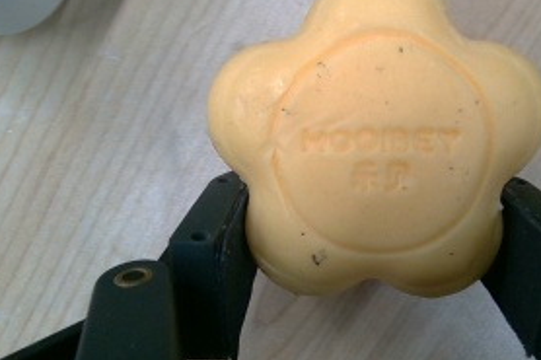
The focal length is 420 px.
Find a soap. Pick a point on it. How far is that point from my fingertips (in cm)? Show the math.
Where the fingertips would meet: pixel (360, 202), depth ≈ 11.2 cm
Soap: pixel (378, 113), depth ≈ 6.2 cm
Forward = object depth - fingertip depth = 6.2 - 11.2 = -5.0 cm
Right of the fingertips ≈ -0.2 cm
Down from the fingertips ≈ -1.4 cm
Distance = sqrt(forward^2 + right^2 + down^2) = sqrt((-5.0)^2 + (-0.2)^2 + (-1.4)^2) = 5.2 cm
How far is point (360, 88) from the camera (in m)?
0.062
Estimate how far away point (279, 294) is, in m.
0.124
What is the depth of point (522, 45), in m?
0.113
